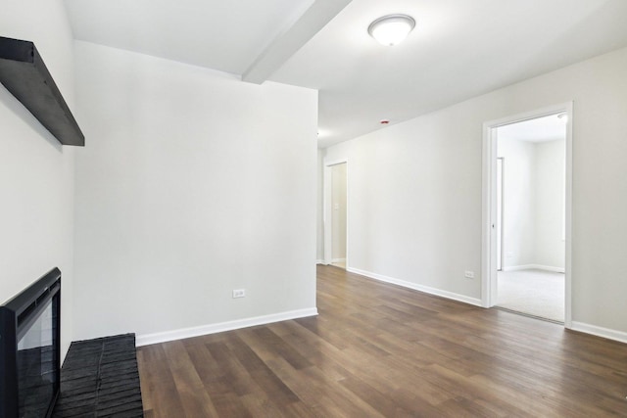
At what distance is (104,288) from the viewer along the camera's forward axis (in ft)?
9.67

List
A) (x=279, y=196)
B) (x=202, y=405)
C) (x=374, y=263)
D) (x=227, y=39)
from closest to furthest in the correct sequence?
1. (x=202, y=405)
2. (x=227, y=39)
3. (x=279, y=196)
4. (x=374, y=263)

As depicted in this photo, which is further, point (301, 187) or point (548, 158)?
point (548, 158)

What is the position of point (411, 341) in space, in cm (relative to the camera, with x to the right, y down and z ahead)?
(90, 121, 315)

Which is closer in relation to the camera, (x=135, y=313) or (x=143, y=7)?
(x=143, y=7)

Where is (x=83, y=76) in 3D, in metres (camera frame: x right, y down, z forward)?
(-1.93, -1.11, 2.90)

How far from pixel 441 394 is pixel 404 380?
0.90 feet

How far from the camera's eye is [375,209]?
19.9 feet

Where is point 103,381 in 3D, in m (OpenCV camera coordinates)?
(-1.33, 1.09, 2.19)

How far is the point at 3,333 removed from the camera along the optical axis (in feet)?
3.54

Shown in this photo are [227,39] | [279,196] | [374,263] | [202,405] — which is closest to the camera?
[202,405]

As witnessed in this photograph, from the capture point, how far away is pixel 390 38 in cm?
263

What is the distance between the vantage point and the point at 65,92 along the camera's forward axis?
2385mm

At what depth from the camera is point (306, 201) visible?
13.0 ft

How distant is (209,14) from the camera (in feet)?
8.17

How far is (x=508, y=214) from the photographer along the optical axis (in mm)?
6891

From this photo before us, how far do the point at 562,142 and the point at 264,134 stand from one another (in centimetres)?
617

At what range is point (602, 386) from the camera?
2316 millimetres

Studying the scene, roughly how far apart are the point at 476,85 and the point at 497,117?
0.49 m

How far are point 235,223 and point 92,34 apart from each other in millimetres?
1990

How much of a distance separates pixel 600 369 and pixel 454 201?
249cm

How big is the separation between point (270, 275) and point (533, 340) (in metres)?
2.59
